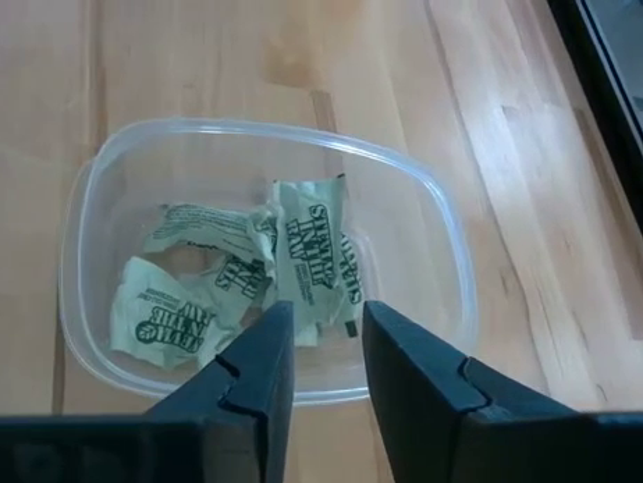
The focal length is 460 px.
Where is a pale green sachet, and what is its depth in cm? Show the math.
Location: (163, 319)
Edges: (114, 299), (220, 338)
Size in the image = √((220 - 114)² + (338 - 299)²) = 113 px
Actual size ≈ 4.0 cm
Depth = focal length · actual size / size in the image = 460 · 4.0 / 113 = 16.3 cm
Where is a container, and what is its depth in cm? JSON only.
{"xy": [209, 162], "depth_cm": 20.8}
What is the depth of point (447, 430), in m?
0.066
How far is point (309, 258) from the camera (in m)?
0.173
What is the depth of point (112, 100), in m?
0.201
